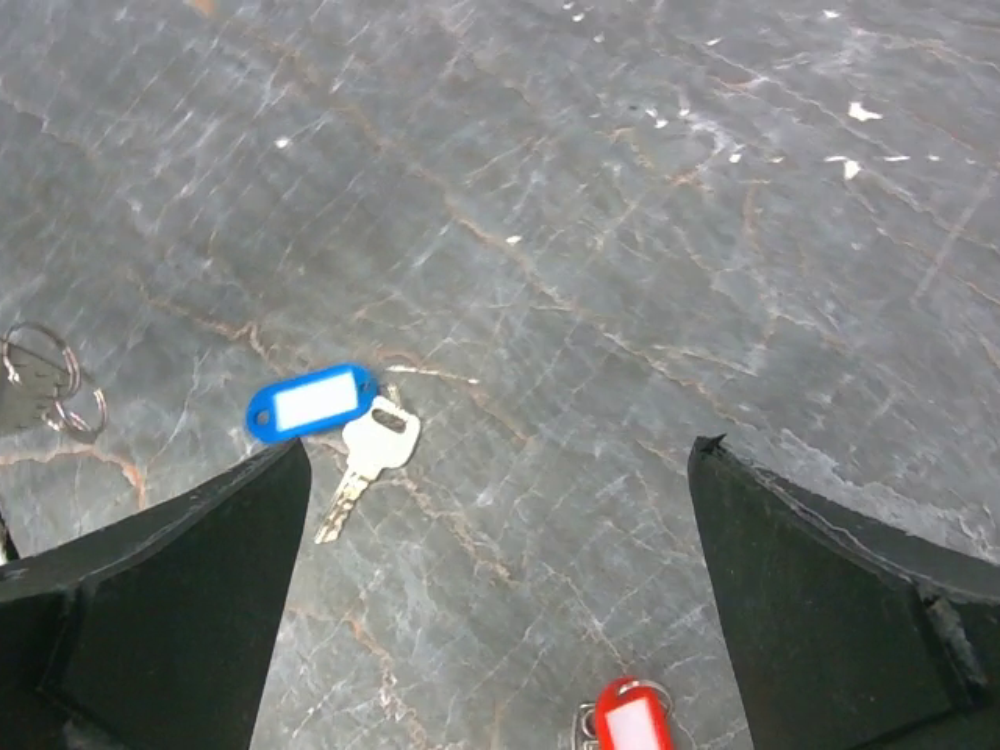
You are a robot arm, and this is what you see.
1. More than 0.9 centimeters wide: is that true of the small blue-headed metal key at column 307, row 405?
Yes.
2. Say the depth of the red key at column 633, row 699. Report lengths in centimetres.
20.3
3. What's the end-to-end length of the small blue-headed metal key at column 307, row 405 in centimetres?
5.0
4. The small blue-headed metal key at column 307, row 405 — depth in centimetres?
24.1
